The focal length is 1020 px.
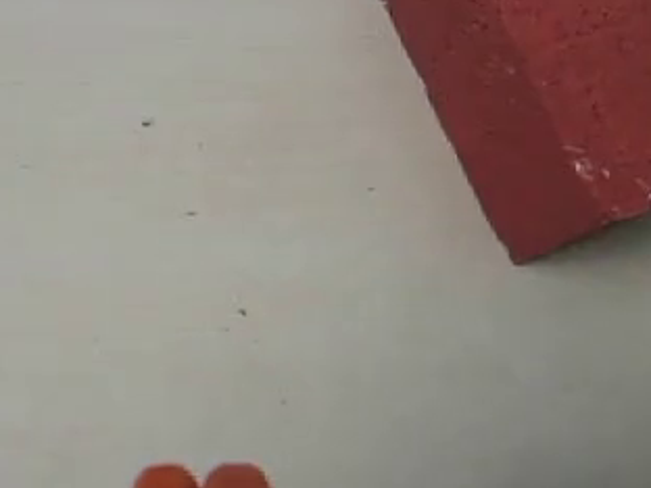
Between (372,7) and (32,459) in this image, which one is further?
(372,7)

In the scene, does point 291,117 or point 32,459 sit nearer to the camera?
point 32,459

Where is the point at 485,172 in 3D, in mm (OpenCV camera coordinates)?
(47, -21, 316)

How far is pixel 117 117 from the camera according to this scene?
289 mm

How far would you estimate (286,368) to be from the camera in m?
0.289

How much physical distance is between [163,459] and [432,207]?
11.2 centimetres

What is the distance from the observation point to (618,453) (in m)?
0.320

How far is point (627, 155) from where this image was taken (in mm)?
285

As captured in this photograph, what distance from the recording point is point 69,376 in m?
0.266

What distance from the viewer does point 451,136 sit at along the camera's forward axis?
0.324 meters

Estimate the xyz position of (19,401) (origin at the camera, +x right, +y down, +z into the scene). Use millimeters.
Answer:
(-80, 41, 260)

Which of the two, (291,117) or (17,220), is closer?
(17,220)

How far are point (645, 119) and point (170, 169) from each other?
0.129 metres

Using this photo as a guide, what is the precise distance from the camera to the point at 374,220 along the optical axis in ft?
1.017

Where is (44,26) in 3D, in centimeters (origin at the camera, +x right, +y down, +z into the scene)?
(-8.0, -6.2, 28.8)

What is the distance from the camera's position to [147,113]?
293 mm

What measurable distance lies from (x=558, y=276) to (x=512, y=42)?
80 mm

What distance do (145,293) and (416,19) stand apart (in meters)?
0.116

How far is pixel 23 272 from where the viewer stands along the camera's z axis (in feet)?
0.881

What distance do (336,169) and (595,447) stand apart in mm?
112

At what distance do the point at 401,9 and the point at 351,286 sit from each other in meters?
0.087
